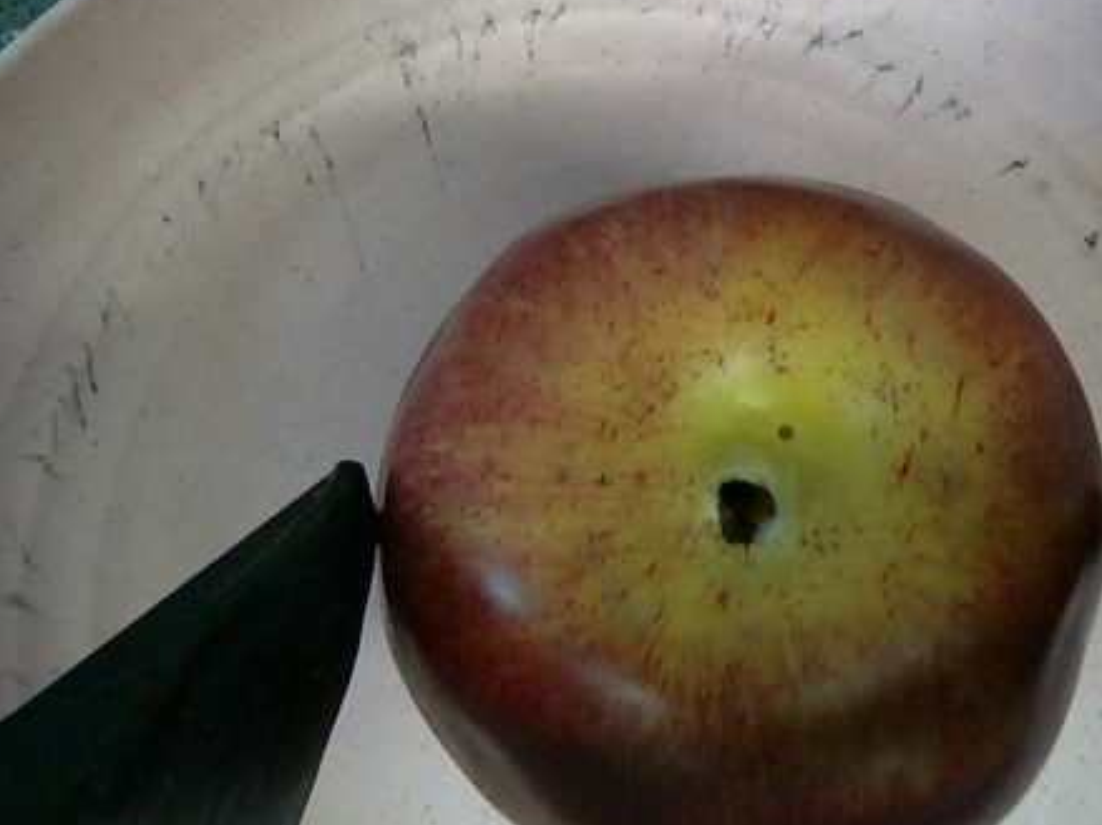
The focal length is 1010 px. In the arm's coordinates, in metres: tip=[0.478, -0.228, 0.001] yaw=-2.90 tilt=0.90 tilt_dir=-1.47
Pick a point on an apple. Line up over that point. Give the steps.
Apple: pixel (745, 481)
Where the gripper would land: (768, 508)
Error right in the image ≈ -0.007 m
Error up in the image ≈ 0.000 m
Image right, in the arm's axes = (cos(yaw), sin(yaw)) = (cos(-2.90), sin(-2.90)) = (-0.971, -0.239)
Image up, in the arm's axes = (-sin(yaw), cos(yaw)) = (0.239, -0.971)
Move = error right × image right + error up × image up = -0.007 × (-0.971, -0.239) + 0.000 × (0.239, -0.971) = (0.007, 0.002) m
Target = tip + move = (0.478, -0.228) + (0.007, 0.002) = (0.485, -0.226) m
Distance to move = √(0.007² + 0.002²) = 0.007 m
Lined up to begin with (within 0.02 m)? 0.007 < 0.02, so yes
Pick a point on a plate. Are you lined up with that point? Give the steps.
Plate: pixel (174, 245)
Where the gripper would land: (768, 508)
Error right in the image ≈ -0.077 m
Error up in the image ≈ 0.044 m
Image right, in the arm's axes = (cos(yaw), sin(yaw)) = (cos(-2.90), sin(-2.90)) = (-0.971, -0.239)
Image up, in the arm's axes = (-sin(yaw), cos(yaw)) = (0.239, -0.971)
Move = error right × image right + error up × image up = -0.077 × (-0.971, -0.239) + 0.044 × (0.239, -0.971) = (0.085, -0.024) m
Target = tip + move = (0.478, -0.228) + (0.085, -0.024) = (0.563, -0.252) m
Distance to move = √(0.085² + (-0.024)²) = 0.088 m
Lined up (within 0.02 m)? 0.088 ≥ 0.02, so no
